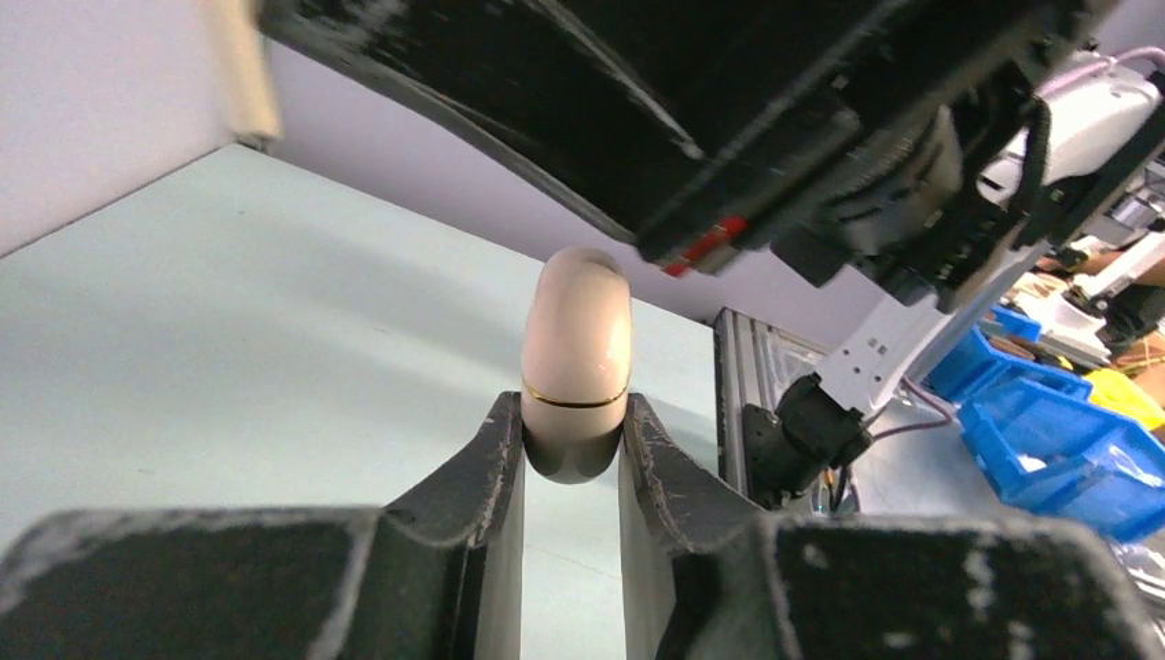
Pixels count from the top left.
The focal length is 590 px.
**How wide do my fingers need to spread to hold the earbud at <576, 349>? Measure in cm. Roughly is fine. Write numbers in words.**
Two centimetres

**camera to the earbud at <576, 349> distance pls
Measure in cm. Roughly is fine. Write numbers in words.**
Eleven centimetres

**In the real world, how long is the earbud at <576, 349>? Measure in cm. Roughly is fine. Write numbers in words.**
Five centimetres

